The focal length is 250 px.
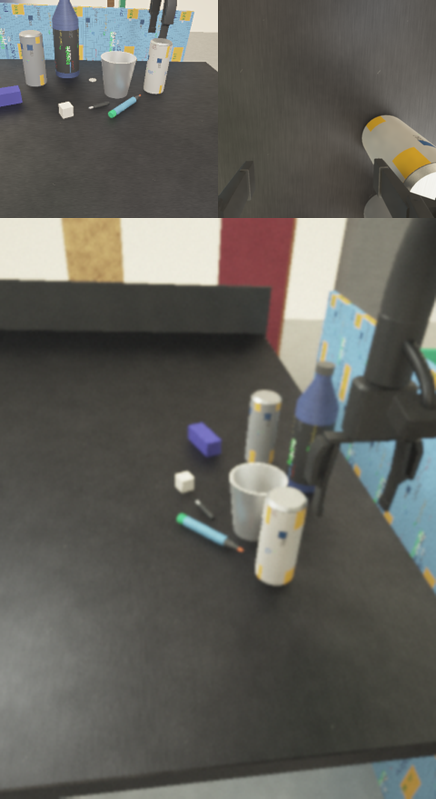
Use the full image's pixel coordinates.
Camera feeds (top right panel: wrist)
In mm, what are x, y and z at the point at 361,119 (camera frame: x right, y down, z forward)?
(40, 12, 289)

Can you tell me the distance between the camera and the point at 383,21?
0.876ft

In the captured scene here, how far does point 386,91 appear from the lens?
28.3cm

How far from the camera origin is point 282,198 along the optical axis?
0.31 meters

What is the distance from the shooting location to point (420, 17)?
26.8cm

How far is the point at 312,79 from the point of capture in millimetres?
276

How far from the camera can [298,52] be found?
0.882ft

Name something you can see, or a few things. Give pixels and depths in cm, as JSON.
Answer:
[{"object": "can", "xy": [419, 162], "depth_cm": 16.9}]

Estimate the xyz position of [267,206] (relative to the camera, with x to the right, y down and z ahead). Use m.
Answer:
(-0.076, 0.123, 0.308)

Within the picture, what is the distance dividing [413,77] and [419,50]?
3.0 cm

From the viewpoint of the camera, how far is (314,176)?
0.991 feet

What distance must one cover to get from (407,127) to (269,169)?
0.550 feet

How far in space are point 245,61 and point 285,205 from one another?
0.18m

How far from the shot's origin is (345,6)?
10.29 inches
